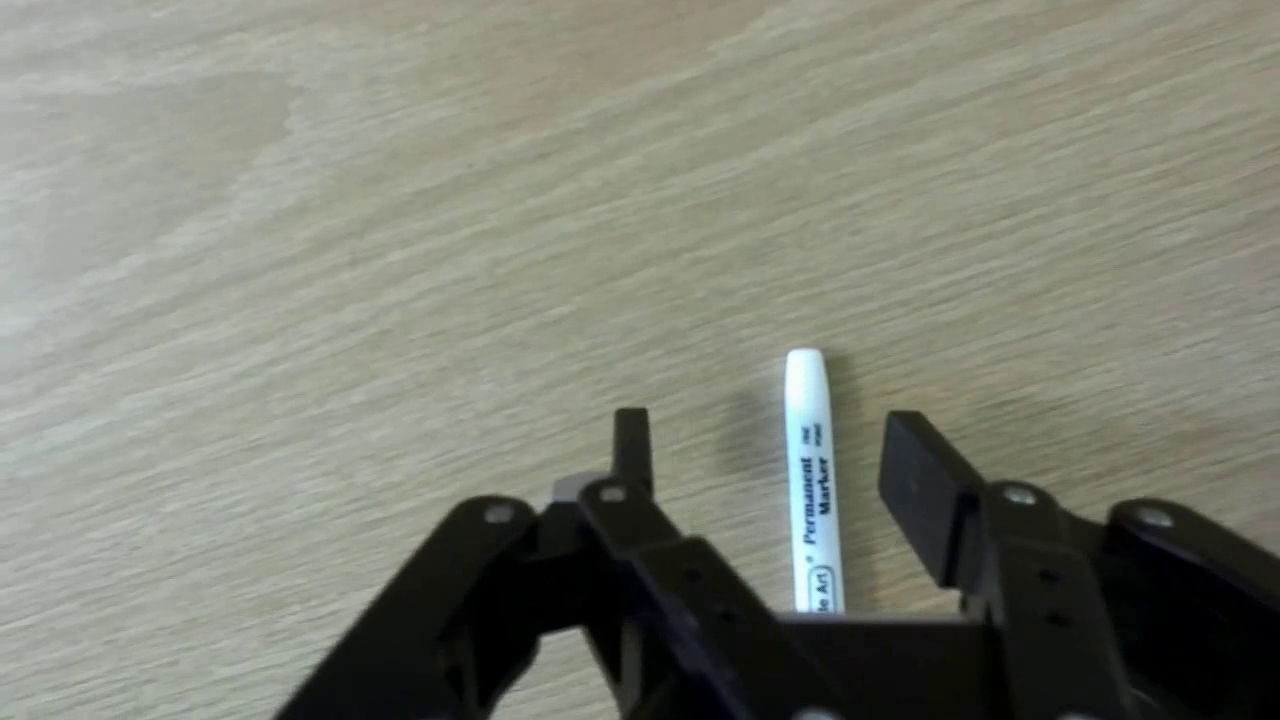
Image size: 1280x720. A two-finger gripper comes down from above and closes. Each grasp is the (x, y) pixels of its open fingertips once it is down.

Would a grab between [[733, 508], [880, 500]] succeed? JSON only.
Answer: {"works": true}

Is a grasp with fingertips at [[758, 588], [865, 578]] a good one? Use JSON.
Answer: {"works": true}

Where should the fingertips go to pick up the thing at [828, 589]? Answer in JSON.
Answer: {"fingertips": [[741, 482], [869, 470]]}

